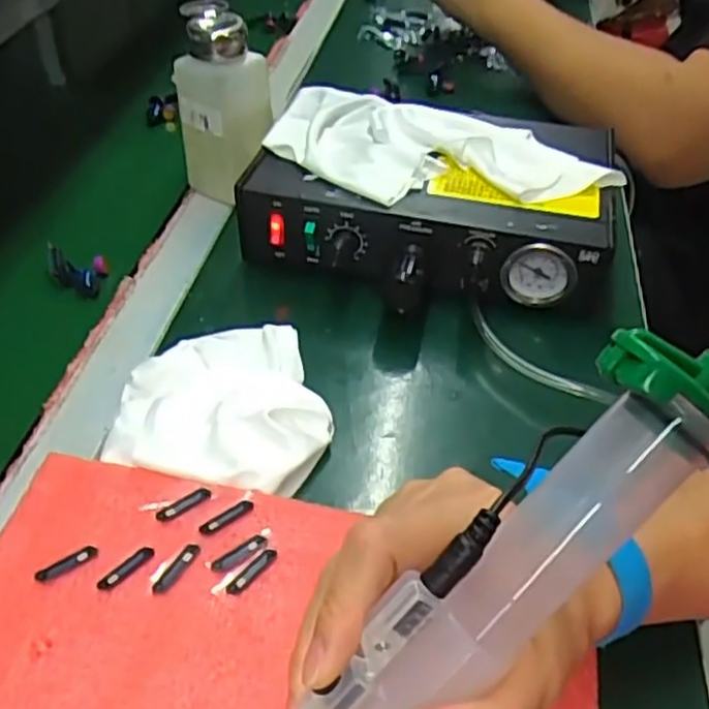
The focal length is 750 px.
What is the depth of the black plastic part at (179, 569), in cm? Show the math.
Edge pixels: (196, 544), (156, 593)
Physical size ≈ 2.8 cm
Size in the image = √((196 - 156)² + (593 - 544)²) = 63 px
Distance from the camera = focal length × physical size / size in the image = 750 × 2.8 / 63 = 33.3 cm
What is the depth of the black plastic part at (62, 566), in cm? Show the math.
Edge pixels: (35, 580), (97, 549)
Physical size ≈ 3.1 cm
Size in the image = √((97 - 35)² + (580 - 549)²) = 69 px
Distance from the camera = focal length × physical size / size in the image = 750 × 3.1 / 69 = 33.7 cm
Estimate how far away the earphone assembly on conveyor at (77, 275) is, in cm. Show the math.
Edge pixels: (48, 259), (108, 275)
Physical size ≈ 4.1 cm
Size in the image = √((108 - 48)² + (275 - 259)²) = 62 px
Distance from the camera = focal length × physical size / size in the image = 750 × 4.1 / 62 = 49.6 cm
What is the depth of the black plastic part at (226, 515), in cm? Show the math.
Edge pixels: (200, 533), (253, 502)
Physical size ≈ 2.8 cm
Size in the image = √((253 - 200)² + (533 - 502)²) = 61 px
Distance from the camera = focal length × physical size / size in the image = 750 × 2.8 / 61 = 34.4 cm
